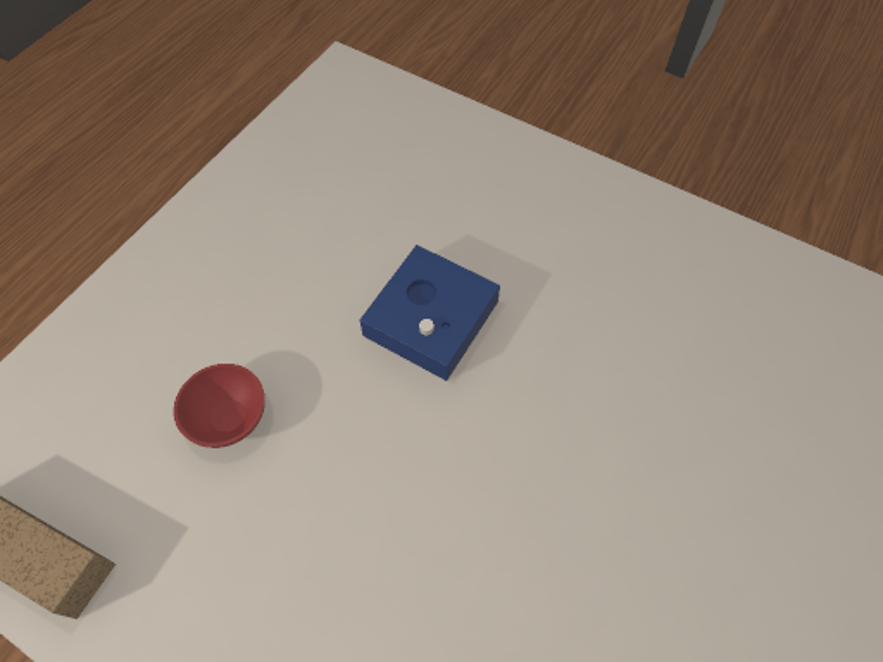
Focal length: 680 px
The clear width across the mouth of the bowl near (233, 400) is 9.3cm.
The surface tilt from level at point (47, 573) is 0°.
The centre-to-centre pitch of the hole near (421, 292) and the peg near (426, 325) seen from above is 5.2cm.
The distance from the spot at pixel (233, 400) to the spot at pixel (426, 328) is 24.3cm.
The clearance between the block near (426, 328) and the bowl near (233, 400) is 13.5cm.
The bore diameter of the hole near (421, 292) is 3.7cm.
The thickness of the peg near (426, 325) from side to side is 1.7cm.
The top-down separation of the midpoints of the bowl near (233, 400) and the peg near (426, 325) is 24.9cm.
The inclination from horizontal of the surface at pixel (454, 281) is 0°.
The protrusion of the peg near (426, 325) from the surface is 1.0cm.
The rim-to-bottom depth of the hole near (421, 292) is 1.0cm.
